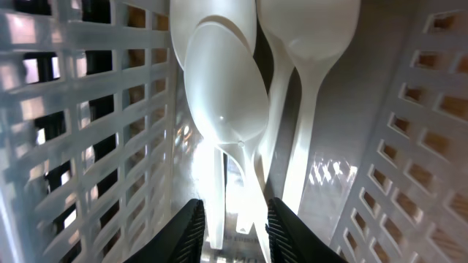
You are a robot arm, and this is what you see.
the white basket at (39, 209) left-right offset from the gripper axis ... left by 5.3 centimeters
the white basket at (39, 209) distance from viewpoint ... 6.5 centimeters
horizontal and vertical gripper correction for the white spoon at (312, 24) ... right by 3.6 centimeters / up by 7.0 centimeters
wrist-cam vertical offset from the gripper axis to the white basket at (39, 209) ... up by 2.4 centimeters
